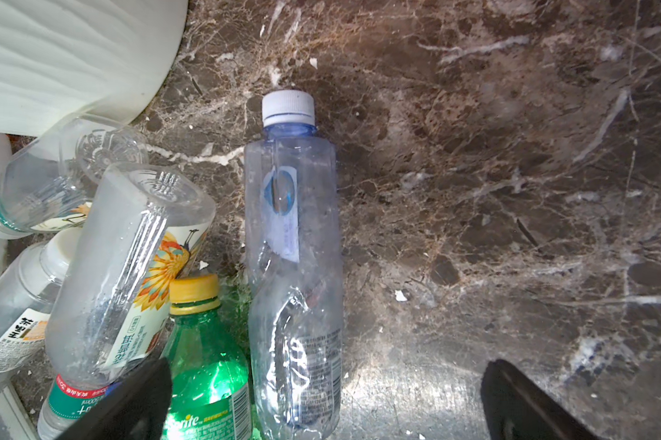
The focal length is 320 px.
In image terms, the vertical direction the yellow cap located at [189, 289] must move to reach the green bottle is down.
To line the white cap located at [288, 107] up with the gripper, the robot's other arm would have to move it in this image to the right.
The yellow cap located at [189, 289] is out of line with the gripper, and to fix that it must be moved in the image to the right.
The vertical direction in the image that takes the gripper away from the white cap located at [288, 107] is down.
